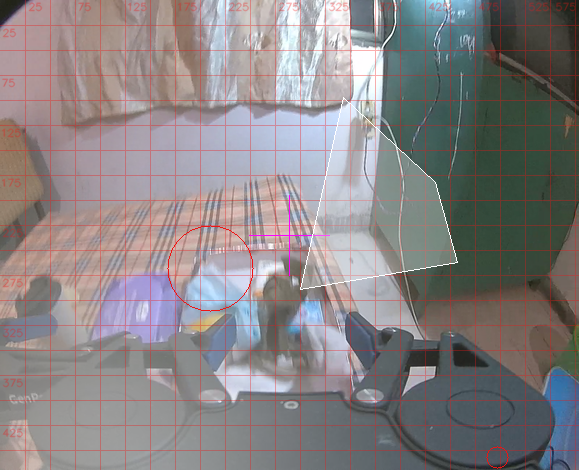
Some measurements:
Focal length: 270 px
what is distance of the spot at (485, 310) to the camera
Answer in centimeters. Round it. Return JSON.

{"answer_cm": 88}

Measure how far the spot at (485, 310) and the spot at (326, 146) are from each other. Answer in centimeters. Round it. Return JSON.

{"answer_cm": 97}

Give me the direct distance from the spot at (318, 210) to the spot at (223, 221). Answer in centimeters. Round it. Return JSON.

{"answer_cm": 76}

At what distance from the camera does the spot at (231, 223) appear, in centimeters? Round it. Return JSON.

{"answer_cm": 57}

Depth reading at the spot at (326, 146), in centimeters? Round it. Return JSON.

{"answer_cm": 109}

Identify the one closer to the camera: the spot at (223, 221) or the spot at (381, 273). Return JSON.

{"answer": "spot at (223, 221)"}

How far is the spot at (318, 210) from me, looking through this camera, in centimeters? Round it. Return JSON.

{"answer_cm": 127}

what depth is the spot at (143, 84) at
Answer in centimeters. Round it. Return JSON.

{"answer_cm": 81}

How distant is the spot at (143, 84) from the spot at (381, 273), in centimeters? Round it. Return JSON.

{"answer_cm": 127}

